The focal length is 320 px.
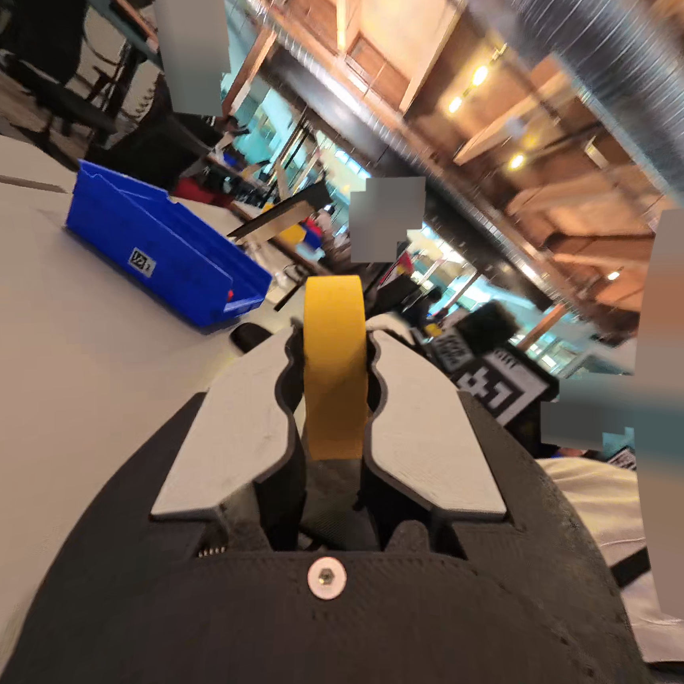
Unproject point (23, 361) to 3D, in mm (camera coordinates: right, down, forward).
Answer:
(-279, 17, 277)

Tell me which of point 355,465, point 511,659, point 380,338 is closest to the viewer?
point 511,659

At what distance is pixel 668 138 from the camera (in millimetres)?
2035

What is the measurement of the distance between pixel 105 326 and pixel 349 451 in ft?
1.250

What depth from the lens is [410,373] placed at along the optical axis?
10.1cm

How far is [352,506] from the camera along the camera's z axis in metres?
0.600

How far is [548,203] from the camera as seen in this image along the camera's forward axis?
4.611 m

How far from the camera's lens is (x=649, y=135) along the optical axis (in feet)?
6.886

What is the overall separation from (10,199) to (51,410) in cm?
41.3

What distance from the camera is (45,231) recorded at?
460 millimetres

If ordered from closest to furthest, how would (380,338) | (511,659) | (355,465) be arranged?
1. (511,659)
2. (380,338)
3. (355,465)

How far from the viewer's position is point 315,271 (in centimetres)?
184.1

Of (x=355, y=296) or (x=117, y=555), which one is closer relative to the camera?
(x=117, y=555)

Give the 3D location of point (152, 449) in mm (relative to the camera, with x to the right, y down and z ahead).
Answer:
(-44, 25, 73)

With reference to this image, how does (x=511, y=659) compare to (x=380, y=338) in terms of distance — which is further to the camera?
(x=380, y=338)

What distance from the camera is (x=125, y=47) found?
9.927 ft

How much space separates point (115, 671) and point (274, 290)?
1161 mm

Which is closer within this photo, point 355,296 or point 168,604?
point 168,604

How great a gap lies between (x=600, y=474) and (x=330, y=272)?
1.997 meters

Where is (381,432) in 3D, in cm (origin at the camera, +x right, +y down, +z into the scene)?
(1.0, 2.3, 8.0)

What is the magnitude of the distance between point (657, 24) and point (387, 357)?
2866 millimetres

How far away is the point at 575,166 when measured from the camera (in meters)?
4.257

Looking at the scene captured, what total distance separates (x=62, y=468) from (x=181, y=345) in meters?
0.242
